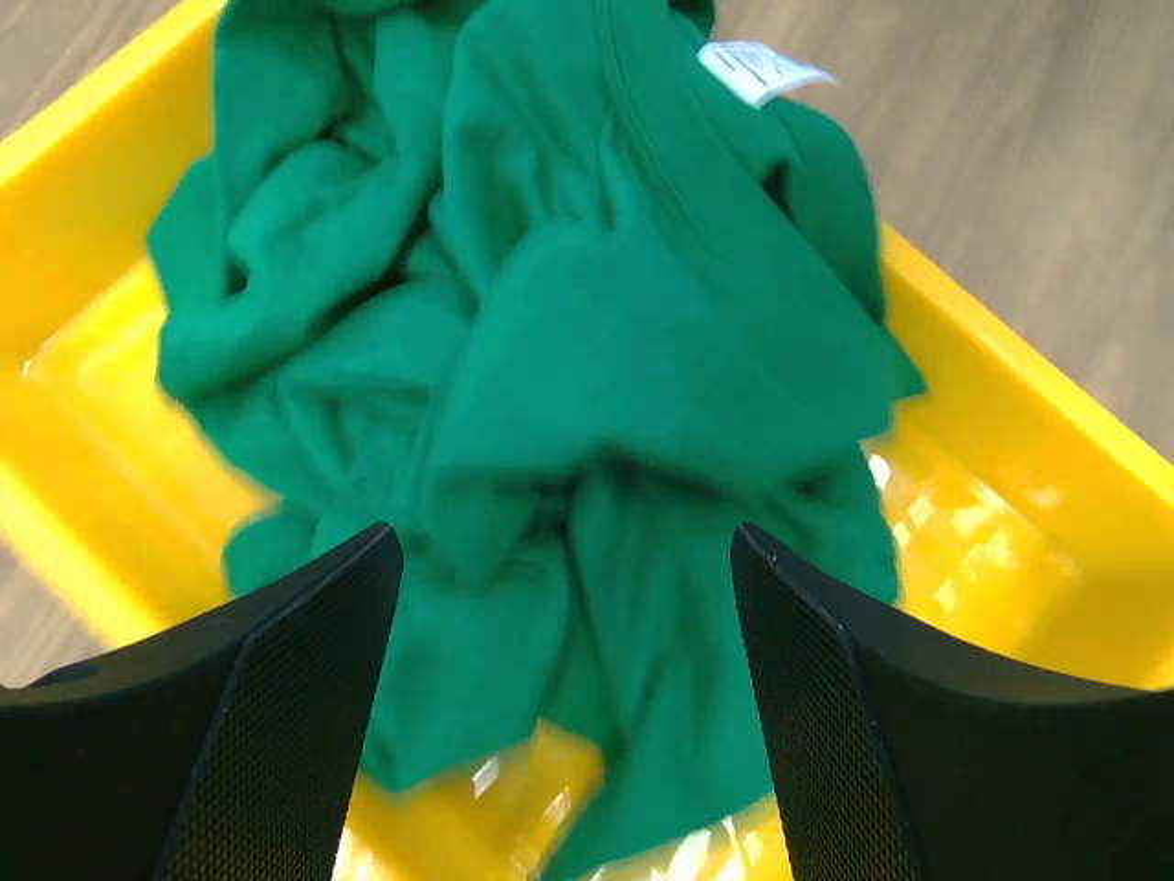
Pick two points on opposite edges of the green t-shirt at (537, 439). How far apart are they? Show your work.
True size ≈ 20.9 cm
Edges: (211, 439), (861, 439)
Size in pixels = 861 - 211 = 650 px
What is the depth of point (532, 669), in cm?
20.7
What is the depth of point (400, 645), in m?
0.203
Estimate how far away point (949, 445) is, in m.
0.272
